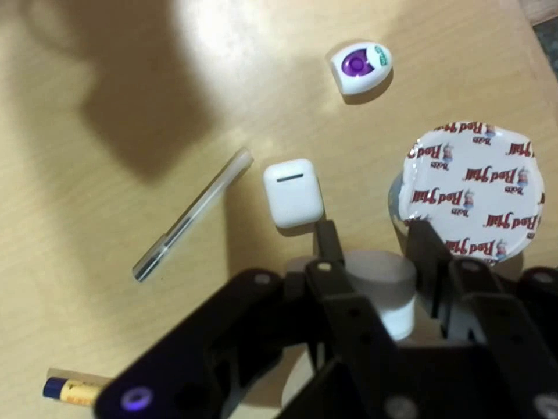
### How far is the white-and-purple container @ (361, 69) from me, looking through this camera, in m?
0.344 m.

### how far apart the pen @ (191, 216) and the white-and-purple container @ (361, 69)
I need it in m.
0.187 m.

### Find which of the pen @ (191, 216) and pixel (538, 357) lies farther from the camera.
The pen @ (191, 216).

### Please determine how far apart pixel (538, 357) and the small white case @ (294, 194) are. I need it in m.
0.267 m.

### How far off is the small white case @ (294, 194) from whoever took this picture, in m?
0.342 m.

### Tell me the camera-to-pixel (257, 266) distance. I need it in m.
0.367 m.

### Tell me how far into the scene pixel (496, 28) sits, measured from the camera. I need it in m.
0.358 m.

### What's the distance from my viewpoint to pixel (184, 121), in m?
0.373 m.

